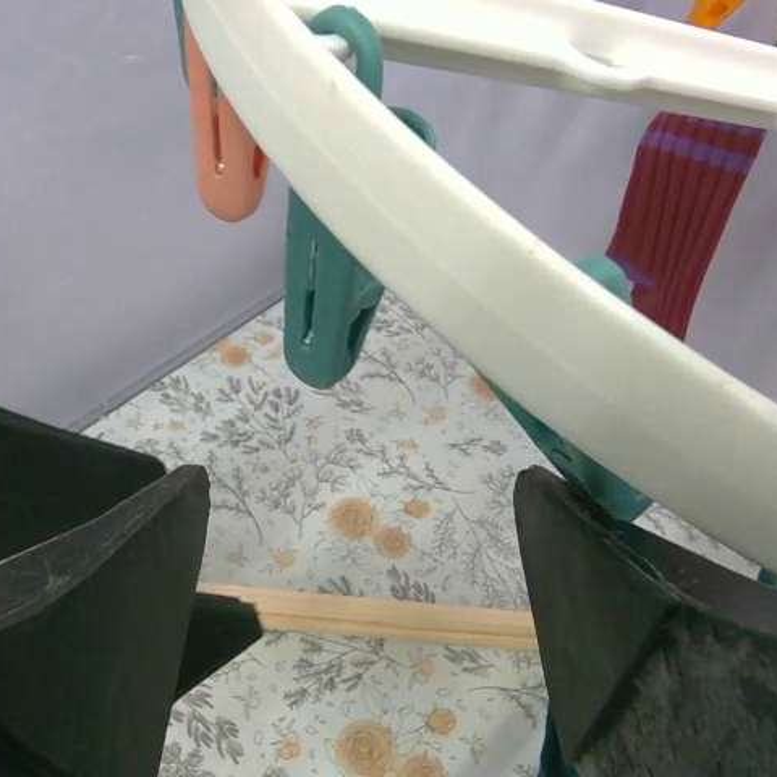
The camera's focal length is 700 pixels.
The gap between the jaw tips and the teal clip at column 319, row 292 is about 50 mm.
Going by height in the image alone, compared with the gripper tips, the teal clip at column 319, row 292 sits higher.
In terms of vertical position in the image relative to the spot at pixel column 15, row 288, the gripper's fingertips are further down.
